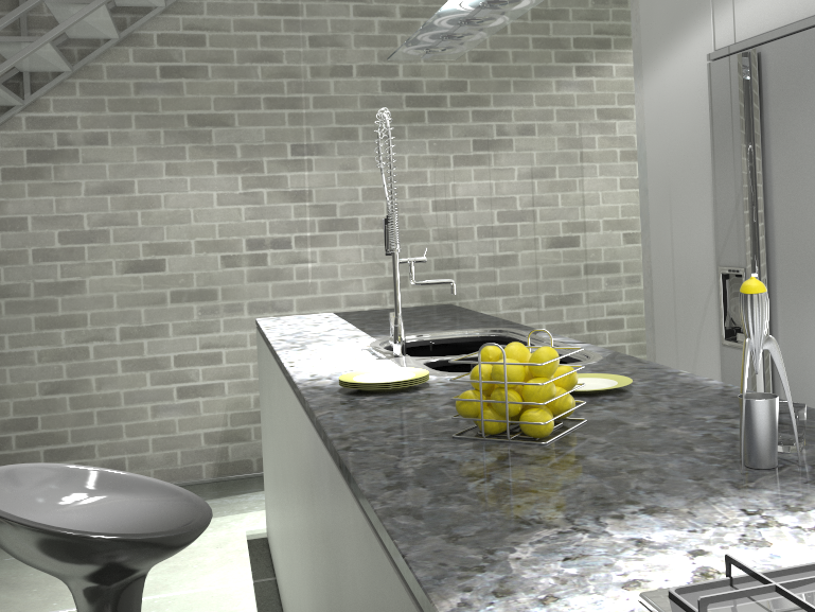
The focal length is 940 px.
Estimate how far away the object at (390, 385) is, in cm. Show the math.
Edges: (339, 379), (426, 382)
Real size ≈ 21.0 cm
Size in the image = √((426 - 339)² + (382 - 379)²) = 87 px
Depth = focal length × real size / size in the image = 940 × 21.0 / 87 = 226.9 cm
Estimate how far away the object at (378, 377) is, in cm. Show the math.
Edges: (339, 381), (429, 374)
Real size ≈ 21.7 cm
Size in the image = √((429 - 339)² + (381 - 374)²) = 90 px
Depth = focal length × real size / size in the image = 940 × 21.7 / 90 = 226.6 cm
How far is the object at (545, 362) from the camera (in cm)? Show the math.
Edges: (543, 346), (543, 377)
Real size ≈ 5.7 cm
Size in the image = 377 - 346 = 31 px
Depth = focal length × real size / size in the image = 940 × 5.7 / 31 = 172.8 cm
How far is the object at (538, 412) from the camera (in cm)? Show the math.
Edges: (520, 415), (553, 414)
Real size ≈ 5.9 cm
Size in the image = √((553 - 520)² + (415 - 414)²) = 33 px
Depth = focal length × real size / size in the image = 940 × 5.9 / 33 = 168.1 cm
